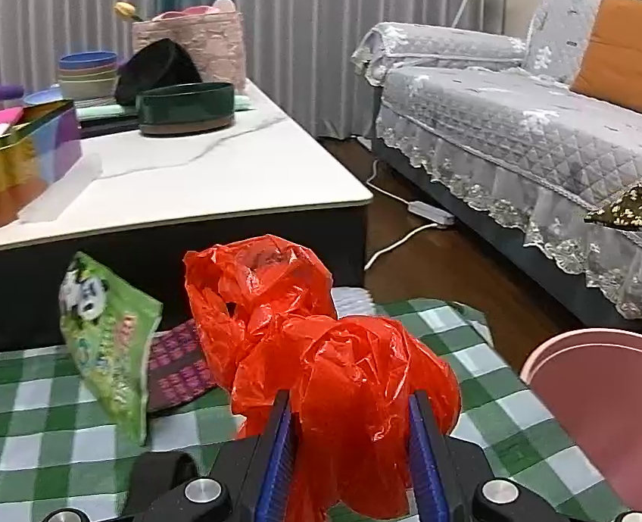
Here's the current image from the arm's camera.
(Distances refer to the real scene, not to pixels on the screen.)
Straight-line distance, the point at (215, 441) to the point at (213, 386): 50 millimeters.
Straight-line distance, the point at (417, 46) to the point at (194, 20): 1099 millimeters.
Straight-line distance, the point at (570, 364) to the point at (105, 60): 875 millimeters.
